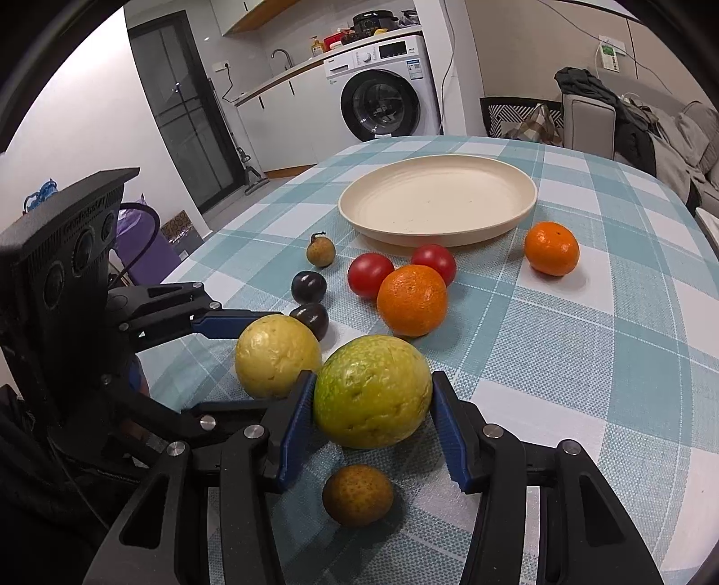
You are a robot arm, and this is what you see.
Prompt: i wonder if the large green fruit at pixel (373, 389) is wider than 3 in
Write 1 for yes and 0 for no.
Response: 0

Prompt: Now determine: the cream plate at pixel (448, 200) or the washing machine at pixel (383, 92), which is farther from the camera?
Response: washing machine

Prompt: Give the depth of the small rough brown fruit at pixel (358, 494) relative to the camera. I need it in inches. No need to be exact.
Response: 3

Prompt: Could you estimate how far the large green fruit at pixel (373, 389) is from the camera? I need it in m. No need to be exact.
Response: 0.09

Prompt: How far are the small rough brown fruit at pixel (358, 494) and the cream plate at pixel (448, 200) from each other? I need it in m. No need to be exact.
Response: 0.27

